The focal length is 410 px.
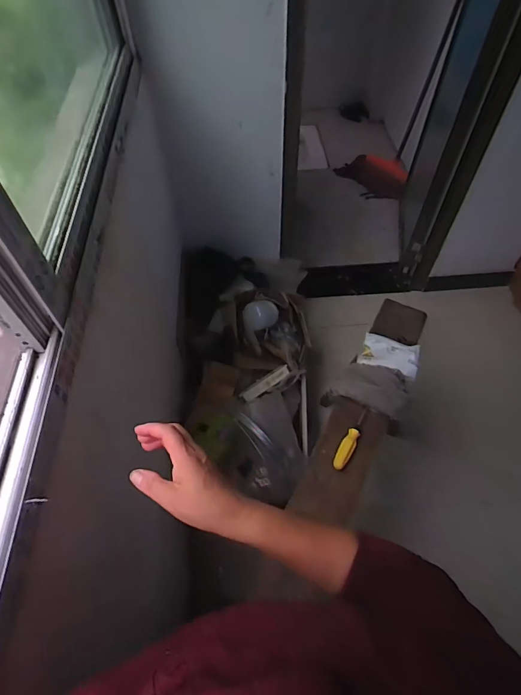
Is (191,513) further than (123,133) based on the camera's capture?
No

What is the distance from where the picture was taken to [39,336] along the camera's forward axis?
0.536 m

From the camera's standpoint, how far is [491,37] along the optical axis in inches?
34.60

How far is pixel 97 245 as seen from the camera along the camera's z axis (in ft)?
2.191

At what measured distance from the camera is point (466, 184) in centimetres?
110.9

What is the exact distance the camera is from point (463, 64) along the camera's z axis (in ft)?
3.439

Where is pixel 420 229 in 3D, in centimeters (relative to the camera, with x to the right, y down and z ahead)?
(55.0, -40.4, 139.6)

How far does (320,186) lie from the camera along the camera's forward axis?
203.7cm

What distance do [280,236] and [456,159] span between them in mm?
577

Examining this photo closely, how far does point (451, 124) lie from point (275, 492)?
1.099 m

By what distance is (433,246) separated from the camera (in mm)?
1371

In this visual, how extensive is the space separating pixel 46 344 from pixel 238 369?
79.6 centimetres

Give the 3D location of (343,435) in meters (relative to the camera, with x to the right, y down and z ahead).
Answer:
(0.181, 0.192, 0.889)

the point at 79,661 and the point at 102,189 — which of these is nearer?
the point at 79,661

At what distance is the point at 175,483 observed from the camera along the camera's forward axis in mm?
389

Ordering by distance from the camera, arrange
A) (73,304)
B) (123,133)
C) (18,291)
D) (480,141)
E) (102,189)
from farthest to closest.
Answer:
(480,141)
(123,133)
(102,189)
(73,304)
(18,291)

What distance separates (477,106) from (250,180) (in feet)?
2.058

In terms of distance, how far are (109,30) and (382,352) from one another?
0.936 metres

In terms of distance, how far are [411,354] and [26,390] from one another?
72.4 cm

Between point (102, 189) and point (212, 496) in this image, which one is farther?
point (102, 189)

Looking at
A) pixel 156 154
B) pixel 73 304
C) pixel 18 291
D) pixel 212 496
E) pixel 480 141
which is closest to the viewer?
pixel 212 496

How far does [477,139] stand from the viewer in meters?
1.011

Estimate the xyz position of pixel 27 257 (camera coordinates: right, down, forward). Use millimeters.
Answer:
(-264, -102, 461)
